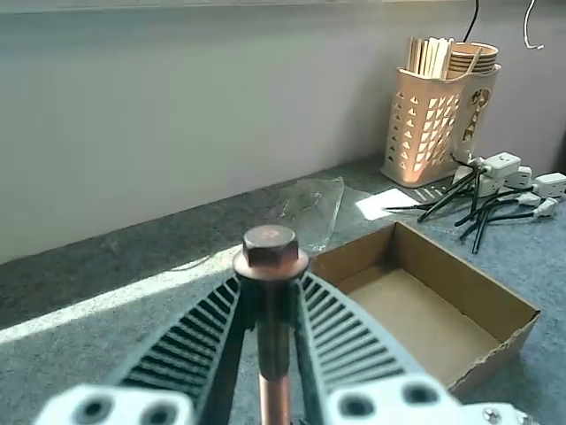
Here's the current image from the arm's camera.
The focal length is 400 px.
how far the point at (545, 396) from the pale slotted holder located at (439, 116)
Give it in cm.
36.3 cm
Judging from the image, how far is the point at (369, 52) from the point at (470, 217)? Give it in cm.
26.8 cm
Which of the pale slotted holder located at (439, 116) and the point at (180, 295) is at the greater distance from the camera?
the pale slotted holder located at (439, 116)
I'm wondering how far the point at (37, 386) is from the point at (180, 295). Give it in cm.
13.4 cm
